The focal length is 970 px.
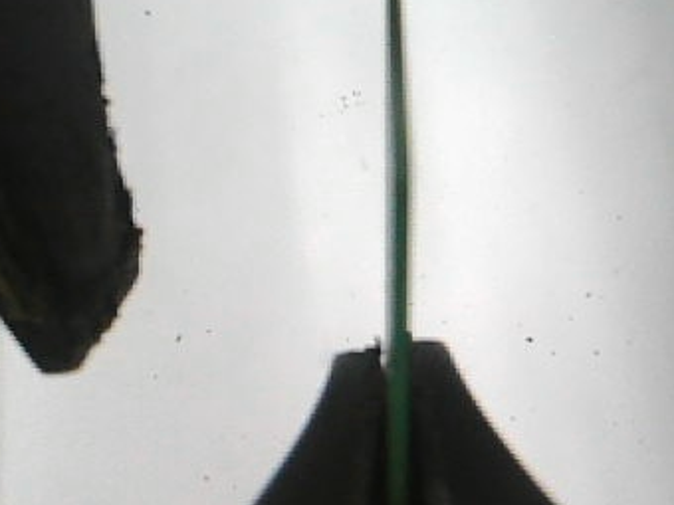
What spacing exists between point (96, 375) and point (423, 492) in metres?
0.23

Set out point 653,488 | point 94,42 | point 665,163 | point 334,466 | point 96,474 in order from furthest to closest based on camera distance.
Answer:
point 96,474 → point 665,163 → point 653,488 → point 94,42 → point 334,466

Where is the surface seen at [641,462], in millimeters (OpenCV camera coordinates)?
(76, 52, 247)

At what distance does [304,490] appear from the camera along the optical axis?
0.09 metres

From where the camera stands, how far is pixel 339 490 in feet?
0.28

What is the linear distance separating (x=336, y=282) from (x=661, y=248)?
9.1 cm

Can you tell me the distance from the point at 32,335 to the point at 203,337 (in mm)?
192

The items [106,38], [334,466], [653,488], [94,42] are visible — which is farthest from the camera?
[106,38]

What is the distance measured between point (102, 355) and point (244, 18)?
11.8 centimetres

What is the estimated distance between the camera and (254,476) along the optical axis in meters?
0.28

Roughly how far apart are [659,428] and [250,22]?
0.587 feet

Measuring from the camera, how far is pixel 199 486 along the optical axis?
280mm

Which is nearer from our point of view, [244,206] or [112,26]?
[244,206]

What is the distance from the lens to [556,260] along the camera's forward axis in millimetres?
268

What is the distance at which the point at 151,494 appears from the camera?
284mm

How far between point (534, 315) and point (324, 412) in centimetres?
17.7

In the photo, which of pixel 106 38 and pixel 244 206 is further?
pixel 106 38

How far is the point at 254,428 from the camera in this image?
0.28m

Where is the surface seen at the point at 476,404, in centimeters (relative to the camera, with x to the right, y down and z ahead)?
(1.4, 1.5, 9.9)

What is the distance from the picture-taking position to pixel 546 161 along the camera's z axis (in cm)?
27.7

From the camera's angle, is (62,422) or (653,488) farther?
(62,422)

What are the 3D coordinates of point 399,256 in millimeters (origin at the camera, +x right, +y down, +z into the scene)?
(18, 1, 278)

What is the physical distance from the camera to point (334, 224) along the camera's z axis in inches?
11.47
